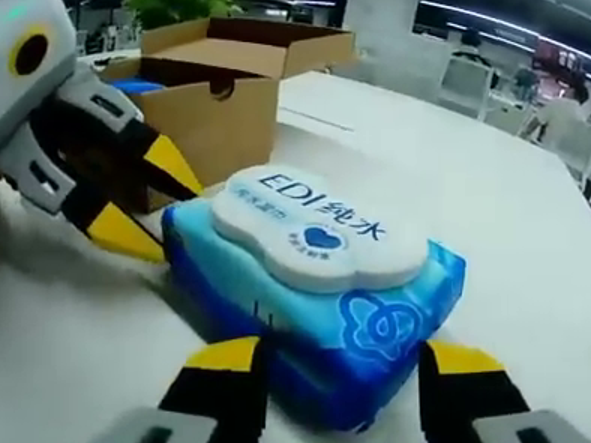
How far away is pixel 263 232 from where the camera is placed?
0.129 metres

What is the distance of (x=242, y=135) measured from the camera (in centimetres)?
28.1

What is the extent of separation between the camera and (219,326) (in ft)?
0.473

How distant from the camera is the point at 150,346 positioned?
137 mm

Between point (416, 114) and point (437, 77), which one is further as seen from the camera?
point (437, 77)

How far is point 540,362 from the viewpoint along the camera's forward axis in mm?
139

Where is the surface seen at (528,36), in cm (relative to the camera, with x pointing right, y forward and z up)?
(386.8, 351.5, 310.1)

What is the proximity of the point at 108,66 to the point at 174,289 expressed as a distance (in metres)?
0.389

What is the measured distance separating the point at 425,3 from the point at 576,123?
13.330 ft

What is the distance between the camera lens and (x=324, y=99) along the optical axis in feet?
2.136

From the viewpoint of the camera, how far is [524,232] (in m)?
0.280

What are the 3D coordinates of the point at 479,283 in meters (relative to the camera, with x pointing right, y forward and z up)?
(0.137, 0.205, -0.049)

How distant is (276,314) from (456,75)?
8.093 feet

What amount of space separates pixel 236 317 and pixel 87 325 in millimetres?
89

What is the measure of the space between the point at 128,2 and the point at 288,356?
3.446 feet

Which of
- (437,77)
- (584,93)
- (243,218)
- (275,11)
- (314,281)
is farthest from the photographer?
(275,11)

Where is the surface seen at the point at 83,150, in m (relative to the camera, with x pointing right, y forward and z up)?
(-0.147, 0.175, 0.044)

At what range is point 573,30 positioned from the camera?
279.9 cm

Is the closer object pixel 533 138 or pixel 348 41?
pixel 348 41

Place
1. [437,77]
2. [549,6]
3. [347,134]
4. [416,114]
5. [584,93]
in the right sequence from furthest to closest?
[549,6], [584,93], [437,77], [416,114], [347,134]

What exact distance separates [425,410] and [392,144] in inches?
16.89

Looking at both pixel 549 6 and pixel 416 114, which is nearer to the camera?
pixel 416 114

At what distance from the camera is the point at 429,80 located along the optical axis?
3.363ft
